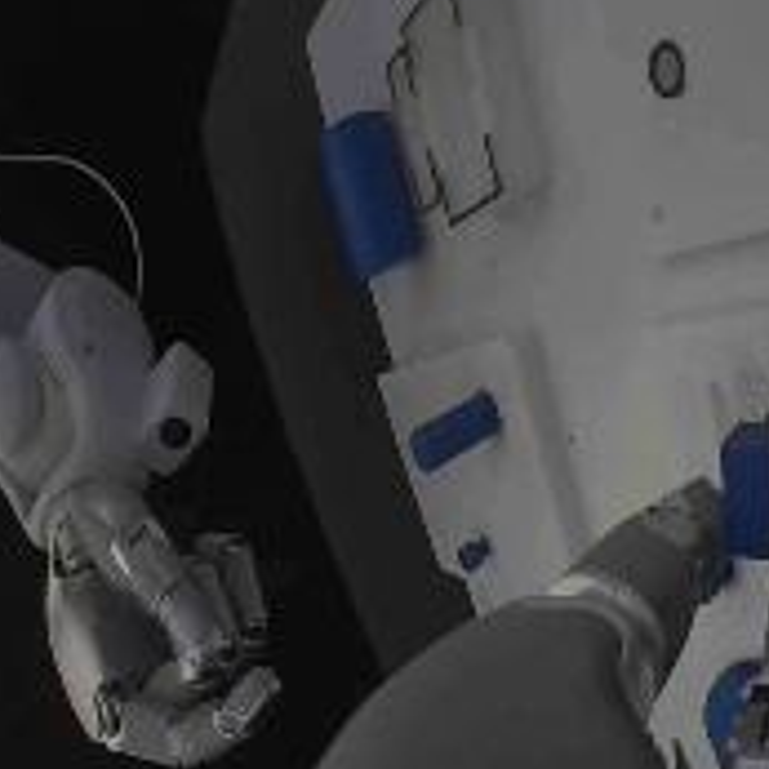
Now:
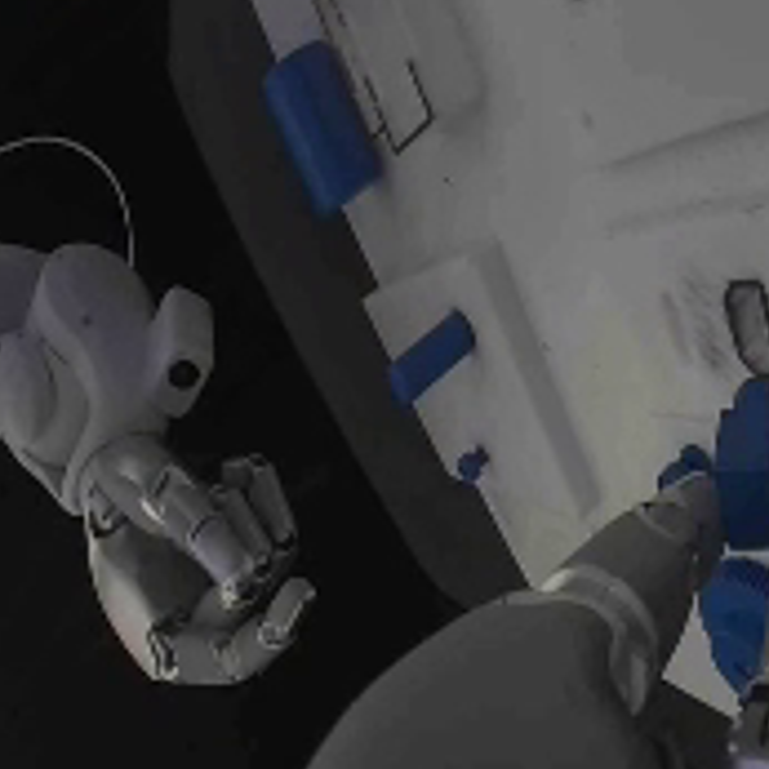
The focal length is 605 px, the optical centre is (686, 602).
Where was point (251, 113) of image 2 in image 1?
[284, 181]
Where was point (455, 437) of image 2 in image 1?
[457, 528]
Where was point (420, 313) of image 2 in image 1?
[441, 392]
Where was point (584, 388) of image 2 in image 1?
[607, 485]
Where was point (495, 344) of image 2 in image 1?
[520, 428]
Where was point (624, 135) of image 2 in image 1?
[694, 230]
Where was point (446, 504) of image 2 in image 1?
[428, 609]
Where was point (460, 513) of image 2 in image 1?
[442, 619]
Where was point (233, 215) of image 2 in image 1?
[243, 286]
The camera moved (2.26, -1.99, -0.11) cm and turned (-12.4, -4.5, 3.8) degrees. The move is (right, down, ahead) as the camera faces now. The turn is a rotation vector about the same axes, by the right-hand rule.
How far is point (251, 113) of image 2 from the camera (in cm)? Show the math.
Same point in image 1: (284, 181)
Lens distortion: too large to triangulate
Estimated depth ~ 30.8 cm
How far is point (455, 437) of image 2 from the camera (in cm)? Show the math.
Same point in image 1: (457, 528)
Lens distortion: too large to triangulate
Estimated depth ~ 32.1 cm
